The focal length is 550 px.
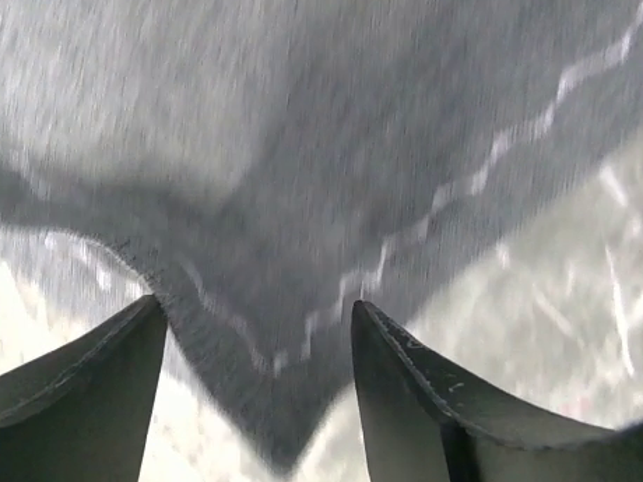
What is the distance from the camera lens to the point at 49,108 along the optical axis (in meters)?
0.165

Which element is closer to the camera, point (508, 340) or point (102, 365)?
point (102, 365)

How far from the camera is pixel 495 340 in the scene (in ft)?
0.632

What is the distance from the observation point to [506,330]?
0.191 meters

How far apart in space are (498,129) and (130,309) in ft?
0.365

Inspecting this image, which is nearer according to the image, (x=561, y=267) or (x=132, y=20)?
(x=132, y=20)

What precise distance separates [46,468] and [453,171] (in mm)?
131

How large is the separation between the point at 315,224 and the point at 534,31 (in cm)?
8.1

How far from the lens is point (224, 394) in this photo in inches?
8.39

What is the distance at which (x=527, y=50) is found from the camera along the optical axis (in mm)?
148

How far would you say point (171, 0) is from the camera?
146 mm

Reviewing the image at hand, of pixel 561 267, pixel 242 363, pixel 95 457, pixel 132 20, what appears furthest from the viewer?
pixel 242 363

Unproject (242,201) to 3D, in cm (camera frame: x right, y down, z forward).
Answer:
(-2.5, -1.2, 17.3)

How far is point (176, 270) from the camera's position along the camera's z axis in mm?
188

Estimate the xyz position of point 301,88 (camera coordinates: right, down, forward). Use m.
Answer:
(-0.006, -0.043, 0.155)

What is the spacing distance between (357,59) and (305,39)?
15mm

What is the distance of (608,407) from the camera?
7.96 inches

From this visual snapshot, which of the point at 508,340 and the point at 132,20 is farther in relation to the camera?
the point at 508,340

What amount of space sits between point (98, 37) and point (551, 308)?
16.5cm

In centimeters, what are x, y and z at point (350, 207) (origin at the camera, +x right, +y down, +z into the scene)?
(0.9, -1.0, 17.1)

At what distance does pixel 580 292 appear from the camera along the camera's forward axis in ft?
0.596

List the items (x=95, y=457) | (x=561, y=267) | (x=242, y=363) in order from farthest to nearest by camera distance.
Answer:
1. (x=242, y=363)
2. (x=561, y=267)
3. (x=95, y=457)

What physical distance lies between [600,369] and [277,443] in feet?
0.407
